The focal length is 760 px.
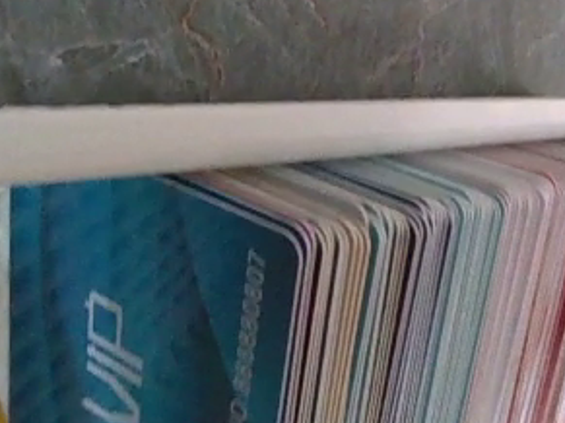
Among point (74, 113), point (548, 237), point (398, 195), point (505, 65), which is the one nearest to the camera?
point (74, 113)

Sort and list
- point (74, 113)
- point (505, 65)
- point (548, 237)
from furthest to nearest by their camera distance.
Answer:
point (505, 65), point (548, 237), point (74, 113)

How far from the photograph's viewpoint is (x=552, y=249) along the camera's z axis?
123 millimetres

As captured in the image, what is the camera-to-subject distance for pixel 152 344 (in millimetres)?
106

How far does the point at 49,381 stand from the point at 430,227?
0.066 metres

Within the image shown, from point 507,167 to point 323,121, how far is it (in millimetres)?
38

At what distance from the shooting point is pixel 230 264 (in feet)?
0.306

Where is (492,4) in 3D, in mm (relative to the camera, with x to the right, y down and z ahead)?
(51, -50, 177)

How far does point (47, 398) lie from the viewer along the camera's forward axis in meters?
0.126

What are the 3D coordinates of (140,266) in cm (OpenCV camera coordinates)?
(-1.9, 0.7, 10.3)

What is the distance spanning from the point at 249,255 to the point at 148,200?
17mm

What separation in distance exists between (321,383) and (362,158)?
0.035 metres

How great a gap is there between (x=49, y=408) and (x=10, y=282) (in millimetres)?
21

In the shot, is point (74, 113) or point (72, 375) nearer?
point (74, 113)

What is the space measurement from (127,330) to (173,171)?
0.028 metres

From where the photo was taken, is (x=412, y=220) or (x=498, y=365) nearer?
(x=412, y=220)

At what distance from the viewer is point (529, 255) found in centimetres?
11.9

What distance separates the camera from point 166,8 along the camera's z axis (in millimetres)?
127

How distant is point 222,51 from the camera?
0.137m

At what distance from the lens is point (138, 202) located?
0.100 meters

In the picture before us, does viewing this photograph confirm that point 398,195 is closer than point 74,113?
No

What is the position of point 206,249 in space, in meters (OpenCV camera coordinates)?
(-0.009, 0.004, 0.095)

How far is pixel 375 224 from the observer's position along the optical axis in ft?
0.308
